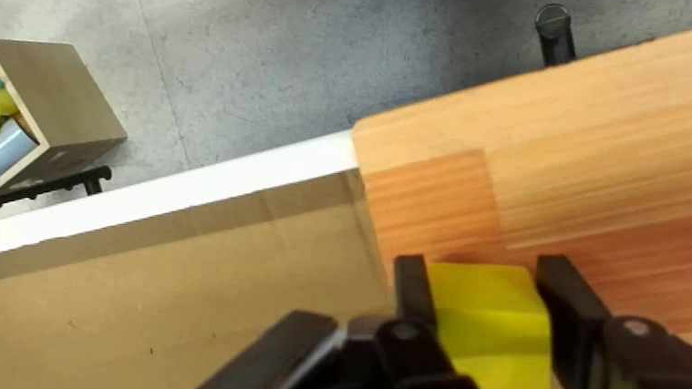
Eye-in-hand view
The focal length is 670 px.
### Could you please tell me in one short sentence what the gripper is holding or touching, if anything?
The gripper is holding a yellow block.

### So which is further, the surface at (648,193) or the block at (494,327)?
the surface at (648,193)

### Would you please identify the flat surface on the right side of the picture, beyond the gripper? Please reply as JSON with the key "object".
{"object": "wooden board"}

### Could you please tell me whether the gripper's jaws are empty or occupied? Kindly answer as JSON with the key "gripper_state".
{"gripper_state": "occupied"}

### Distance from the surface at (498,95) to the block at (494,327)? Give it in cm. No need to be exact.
7 centimetres

